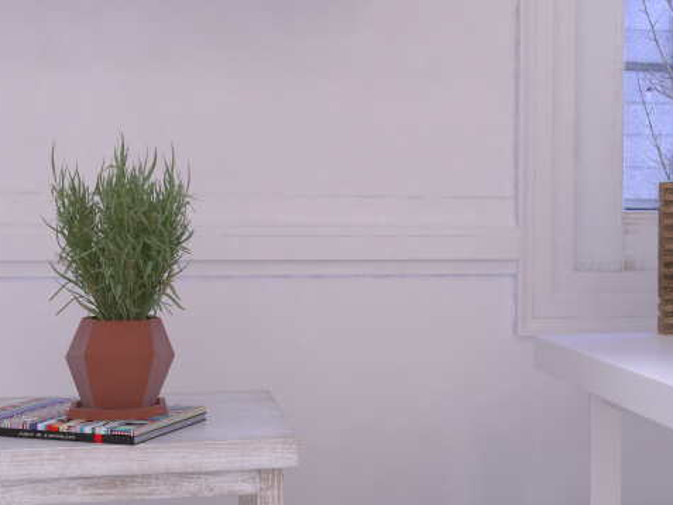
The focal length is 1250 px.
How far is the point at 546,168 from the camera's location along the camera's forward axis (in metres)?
2.17

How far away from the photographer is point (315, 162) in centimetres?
212

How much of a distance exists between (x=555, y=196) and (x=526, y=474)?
49 centimetres

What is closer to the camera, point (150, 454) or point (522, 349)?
point (150, 454)

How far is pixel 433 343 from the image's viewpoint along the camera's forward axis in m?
2.16

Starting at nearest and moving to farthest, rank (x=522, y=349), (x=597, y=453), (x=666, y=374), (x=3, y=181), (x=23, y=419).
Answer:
(x=666, y=374) < (x=23, y=419) < (x=597, y=453) < (x=3, y=181) < (x=522, y=349)

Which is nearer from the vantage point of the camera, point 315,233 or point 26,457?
point 26,457

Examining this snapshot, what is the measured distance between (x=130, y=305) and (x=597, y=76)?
103cm

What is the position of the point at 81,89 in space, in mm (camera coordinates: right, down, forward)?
(-408, -264, 2061)

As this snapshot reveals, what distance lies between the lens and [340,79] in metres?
2.12

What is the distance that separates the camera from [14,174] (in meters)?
2.05

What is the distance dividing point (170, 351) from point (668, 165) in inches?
176

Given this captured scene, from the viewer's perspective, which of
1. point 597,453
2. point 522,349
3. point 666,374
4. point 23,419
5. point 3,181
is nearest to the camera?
point 666,374

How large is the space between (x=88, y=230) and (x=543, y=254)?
34.5 inches

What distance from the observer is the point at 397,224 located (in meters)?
2.13

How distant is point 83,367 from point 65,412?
92 millimetres

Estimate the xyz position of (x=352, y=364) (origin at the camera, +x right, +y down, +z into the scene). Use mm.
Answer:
(28, 188, 2146)

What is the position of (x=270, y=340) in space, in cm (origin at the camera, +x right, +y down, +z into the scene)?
(-11, 14, 212)

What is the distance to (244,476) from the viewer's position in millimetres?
1557

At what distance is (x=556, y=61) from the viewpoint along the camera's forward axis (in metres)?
2.17

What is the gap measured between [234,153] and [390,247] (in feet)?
0.99

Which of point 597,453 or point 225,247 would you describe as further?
point 225,247

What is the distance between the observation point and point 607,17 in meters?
2.22
